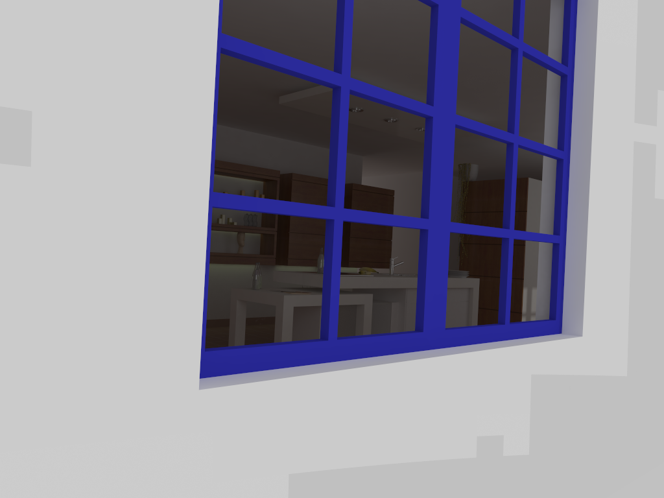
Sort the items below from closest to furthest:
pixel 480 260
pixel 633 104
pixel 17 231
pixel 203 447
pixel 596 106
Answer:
pixel 17 231 < pixel 203 447 < pixel 596 106 < pixel 633 104 < pixel 480 260

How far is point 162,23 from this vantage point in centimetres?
104

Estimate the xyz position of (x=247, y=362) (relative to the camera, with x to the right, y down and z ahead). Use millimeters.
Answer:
(-189, 254, 1285)

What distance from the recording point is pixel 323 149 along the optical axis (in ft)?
27.1

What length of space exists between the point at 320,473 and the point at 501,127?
19.0ft

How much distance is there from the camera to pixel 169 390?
1.07m

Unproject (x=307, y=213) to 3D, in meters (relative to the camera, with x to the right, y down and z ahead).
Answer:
(-0.06, -0.09, 1.39)

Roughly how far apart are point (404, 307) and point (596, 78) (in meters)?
3.43

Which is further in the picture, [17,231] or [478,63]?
[478,63]

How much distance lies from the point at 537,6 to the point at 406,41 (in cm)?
95

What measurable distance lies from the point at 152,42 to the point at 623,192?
2172mm

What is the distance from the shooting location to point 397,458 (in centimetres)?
152

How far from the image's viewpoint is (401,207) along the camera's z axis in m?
10.4

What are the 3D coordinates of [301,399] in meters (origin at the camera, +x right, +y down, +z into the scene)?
(-0.07, 0.34, 1.29)

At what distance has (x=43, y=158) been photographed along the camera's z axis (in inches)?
35.9

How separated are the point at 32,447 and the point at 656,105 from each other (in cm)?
291

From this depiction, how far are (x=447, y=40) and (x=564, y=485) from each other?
66.5 inches

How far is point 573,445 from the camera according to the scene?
224cm

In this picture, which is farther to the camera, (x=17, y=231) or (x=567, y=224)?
(x=567, y=224)

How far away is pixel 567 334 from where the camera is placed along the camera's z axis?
2310mm

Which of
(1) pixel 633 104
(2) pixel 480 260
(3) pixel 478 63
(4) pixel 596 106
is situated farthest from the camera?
(2) pixel 480 260

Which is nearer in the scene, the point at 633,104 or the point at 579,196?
the point at 579,196

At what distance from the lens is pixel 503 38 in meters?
1.97
